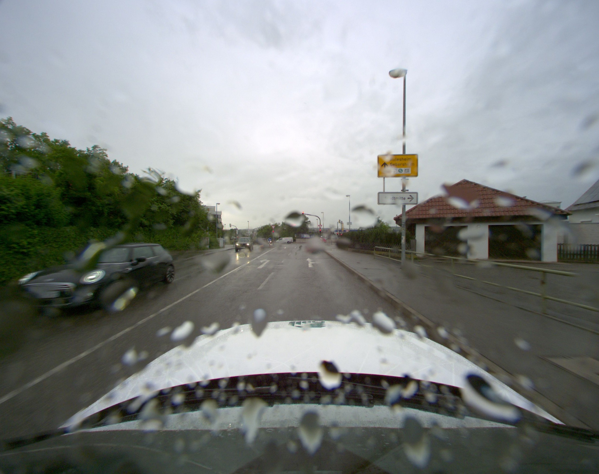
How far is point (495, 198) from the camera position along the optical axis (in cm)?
1402

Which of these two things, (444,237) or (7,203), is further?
(444,237)

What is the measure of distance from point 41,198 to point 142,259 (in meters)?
4.77

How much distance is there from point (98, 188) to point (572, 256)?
2830 centimetres

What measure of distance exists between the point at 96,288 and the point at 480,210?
18394mm

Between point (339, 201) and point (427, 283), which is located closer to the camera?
point (427, 283)

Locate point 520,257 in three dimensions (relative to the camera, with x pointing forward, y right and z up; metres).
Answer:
(13.39, 12.97, -1.31)

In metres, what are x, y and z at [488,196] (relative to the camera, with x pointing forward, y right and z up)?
(14.24, 11.75, 2.43)

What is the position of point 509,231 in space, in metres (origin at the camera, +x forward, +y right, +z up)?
(13.64, 12.51, 0.28)

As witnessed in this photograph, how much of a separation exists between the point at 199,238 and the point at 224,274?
888 inches

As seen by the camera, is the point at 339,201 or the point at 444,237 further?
the point at 444,237

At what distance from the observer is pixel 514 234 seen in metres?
13.5

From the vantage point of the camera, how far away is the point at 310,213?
45281 millimetres

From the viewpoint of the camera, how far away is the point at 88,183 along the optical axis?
987cm

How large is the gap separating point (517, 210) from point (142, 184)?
23.6m

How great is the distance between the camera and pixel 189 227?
30156mm

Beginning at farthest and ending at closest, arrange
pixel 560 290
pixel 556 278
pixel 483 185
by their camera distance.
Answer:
pixel 483 185 → pixel 556 278 → pixel 560 290

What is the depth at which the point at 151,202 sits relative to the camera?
14.2 metres

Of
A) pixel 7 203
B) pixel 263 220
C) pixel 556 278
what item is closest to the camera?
pixel 7 203

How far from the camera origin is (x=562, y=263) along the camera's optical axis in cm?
1236

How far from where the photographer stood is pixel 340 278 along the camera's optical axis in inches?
317

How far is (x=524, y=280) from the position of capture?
299 inches

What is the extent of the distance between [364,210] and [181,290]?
23.6ft
